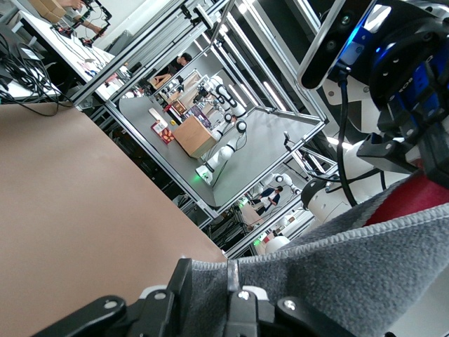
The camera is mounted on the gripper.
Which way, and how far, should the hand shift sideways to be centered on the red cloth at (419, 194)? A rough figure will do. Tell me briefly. About 0.12 m right.
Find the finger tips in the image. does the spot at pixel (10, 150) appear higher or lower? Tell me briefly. In the image, the spot at pixel (10, 150) appears higher than the finger tips.
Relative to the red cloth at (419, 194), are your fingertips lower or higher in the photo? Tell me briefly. The fingertips are lower in the photo.
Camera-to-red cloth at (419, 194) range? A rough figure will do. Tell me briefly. 0.15 m.
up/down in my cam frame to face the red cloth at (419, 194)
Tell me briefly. Head up to aim at the red cloth at (419, 194).
